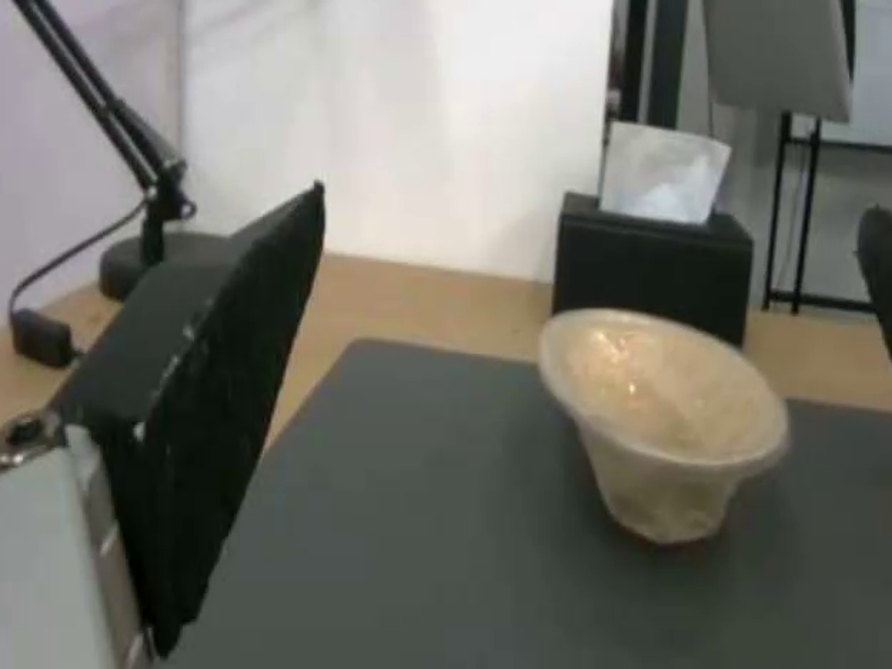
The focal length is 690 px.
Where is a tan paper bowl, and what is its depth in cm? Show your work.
Position in the image: (677, 415)
Endpoints: (624, 313), (724, 513)
Size in pixels = sqrt((724 - 624)^2 + (513 - 313)^2) = 224 px
True size ≈ 15.5 cm
Distance from the camera = focal length * true size / size in pixels = 690 * 15.5 / 224 = 47.7 cm
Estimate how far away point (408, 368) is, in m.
0.594
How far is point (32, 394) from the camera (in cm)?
50.3
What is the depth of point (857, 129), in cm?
256.0
